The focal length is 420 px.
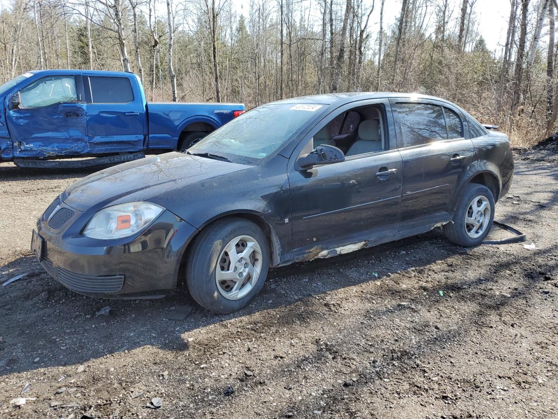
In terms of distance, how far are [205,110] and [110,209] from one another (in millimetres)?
6752

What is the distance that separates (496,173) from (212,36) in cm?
1720

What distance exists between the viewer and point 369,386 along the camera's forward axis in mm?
2480

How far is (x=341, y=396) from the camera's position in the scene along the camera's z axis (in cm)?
239

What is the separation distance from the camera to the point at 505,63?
722 inches

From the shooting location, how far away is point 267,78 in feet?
122

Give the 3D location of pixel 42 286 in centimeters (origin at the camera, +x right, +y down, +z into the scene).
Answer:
(-206, 67, 366)

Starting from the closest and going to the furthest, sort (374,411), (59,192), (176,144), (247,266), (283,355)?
1. (374,411)
2. (283,355)
3. (247,266)
4. (59,192)
5. (176,144)

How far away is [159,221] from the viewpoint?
293cm

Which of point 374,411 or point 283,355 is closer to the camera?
point 374,411

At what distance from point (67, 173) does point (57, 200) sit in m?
6.07

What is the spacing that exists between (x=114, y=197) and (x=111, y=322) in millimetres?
938

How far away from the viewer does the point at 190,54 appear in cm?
4453

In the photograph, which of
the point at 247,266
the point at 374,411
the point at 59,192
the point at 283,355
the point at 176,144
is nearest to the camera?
the point at 374,411

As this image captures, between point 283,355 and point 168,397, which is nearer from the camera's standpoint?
point 168,397

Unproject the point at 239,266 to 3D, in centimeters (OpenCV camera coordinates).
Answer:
(-31, 44, 326)

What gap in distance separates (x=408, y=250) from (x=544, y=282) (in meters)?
1.33

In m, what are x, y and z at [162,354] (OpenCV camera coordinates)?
(-0.77, 0.95, 2.76)

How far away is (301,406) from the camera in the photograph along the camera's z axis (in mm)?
2305

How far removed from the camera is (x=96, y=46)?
4088cm

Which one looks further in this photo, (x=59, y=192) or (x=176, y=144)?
(x=176, y=144)

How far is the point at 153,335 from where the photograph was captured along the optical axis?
9.74ft

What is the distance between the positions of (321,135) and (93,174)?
225 centimetres
